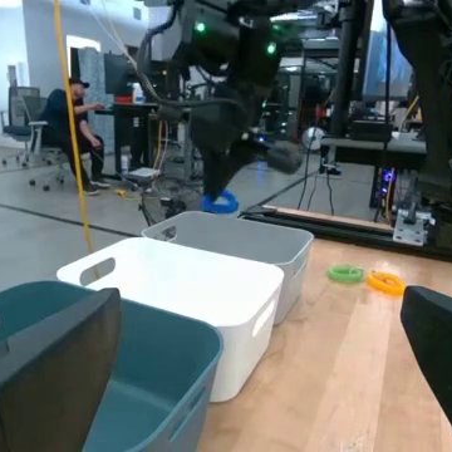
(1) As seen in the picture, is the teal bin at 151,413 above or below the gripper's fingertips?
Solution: Below.
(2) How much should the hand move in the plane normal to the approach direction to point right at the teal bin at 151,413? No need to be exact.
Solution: 0.07 m to the left / 0.19 m down.
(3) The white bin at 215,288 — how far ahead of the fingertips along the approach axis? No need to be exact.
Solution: 0.31 m.
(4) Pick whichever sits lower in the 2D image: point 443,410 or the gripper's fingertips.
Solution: Point 443,410.
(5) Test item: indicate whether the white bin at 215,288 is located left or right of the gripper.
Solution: Left.
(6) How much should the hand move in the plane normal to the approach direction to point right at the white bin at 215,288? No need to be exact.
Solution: 0.02 m to the left / 0.16 m down.
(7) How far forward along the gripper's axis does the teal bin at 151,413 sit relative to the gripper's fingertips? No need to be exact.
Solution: 0.16 m.
